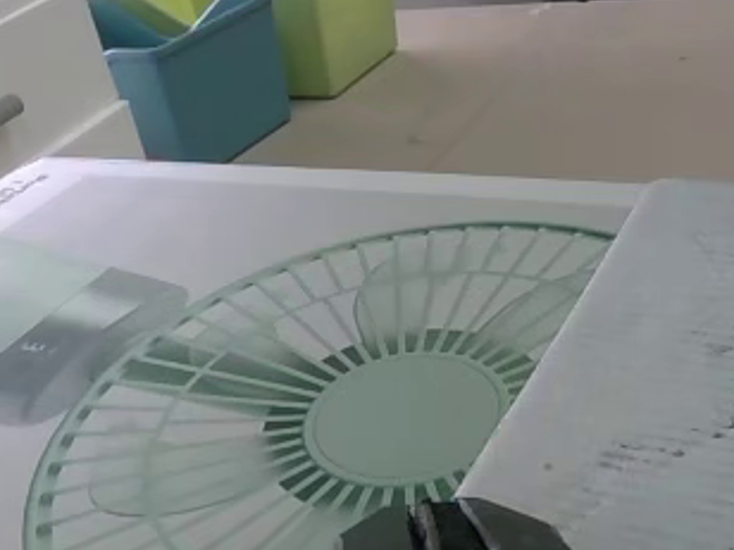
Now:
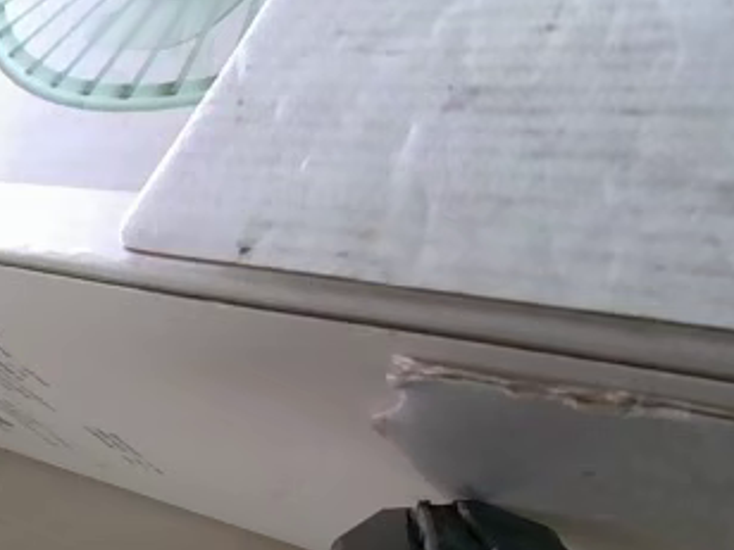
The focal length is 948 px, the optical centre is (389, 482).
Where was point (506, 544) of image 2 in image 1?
on the gripper
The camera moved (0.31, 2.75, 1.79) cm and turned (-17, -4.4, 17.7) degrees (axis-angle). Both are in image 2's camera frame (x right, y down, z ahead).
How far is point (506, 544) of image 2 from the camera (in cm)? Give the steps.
Match in image 1: it moves with the camera, so can't triangulate
Estimated depth ≈ 8.2 cm
